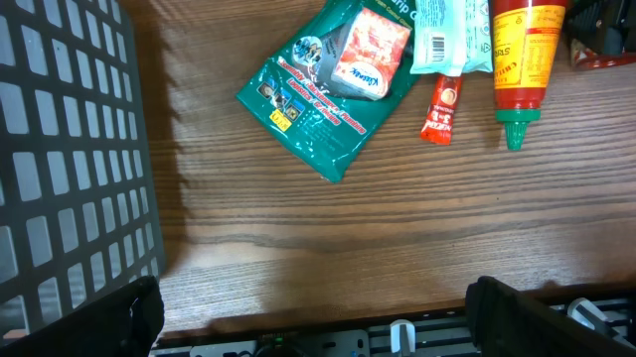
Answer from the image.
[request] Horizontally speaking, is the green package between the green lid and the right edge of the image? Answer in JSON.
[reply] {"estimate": "no"}
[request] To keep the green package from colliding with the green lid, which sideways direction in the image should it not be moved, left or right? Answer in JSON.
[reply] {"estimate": "right"}
